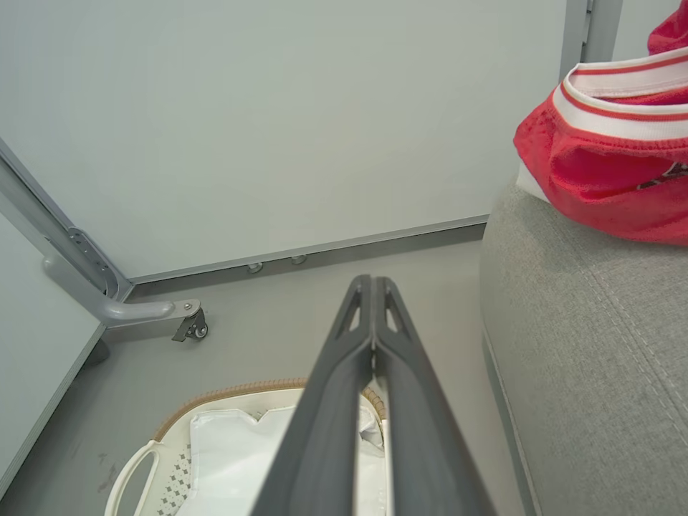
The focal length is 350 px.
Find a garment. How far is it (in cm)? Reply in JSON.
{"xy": [642, 140], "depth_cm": 18.2}
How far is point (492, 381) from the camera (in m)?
0.540
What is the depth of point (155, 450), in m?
0.418
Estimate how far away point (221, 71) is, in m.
0.548
